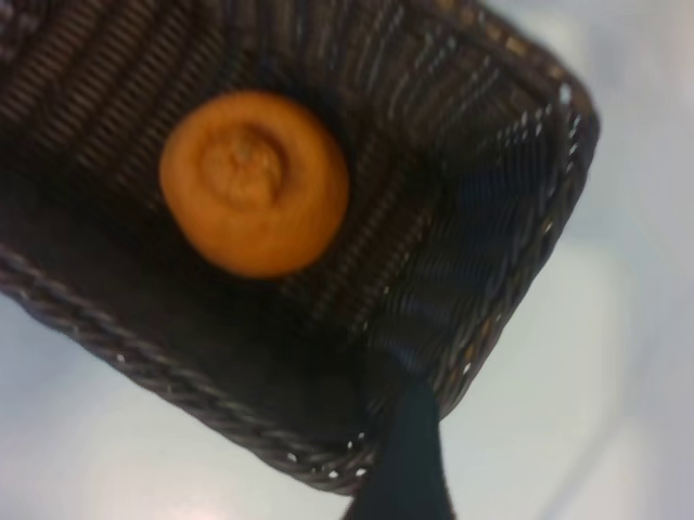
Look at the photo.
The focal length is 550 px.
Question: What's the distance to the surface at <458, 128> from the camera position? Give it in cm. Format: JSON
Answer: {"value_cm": 28.7}

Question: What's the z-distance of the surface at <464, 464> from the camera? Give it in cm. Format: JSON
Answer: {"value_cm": 31.5}

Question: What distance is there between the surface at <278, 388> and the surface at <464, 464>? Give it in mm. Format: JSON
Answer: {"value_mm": 135}

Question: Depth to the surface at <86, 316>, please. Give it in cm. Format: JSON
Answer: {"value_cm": 21.1}

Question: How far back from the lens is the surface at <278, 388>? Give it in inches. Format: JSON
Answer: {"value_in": 9.5}

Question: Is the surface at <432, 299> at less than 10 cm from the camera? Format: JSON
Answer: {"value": false}

